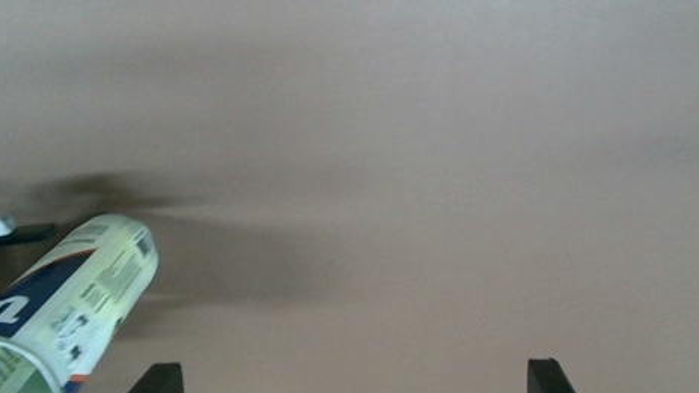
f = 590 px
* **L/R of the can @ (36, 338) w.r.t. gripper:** left
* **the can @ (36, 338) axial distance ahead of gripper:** 15.2 centimetres
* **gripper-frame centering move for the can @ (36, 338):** 18.6 centimetres left and 5.7 centimetres down
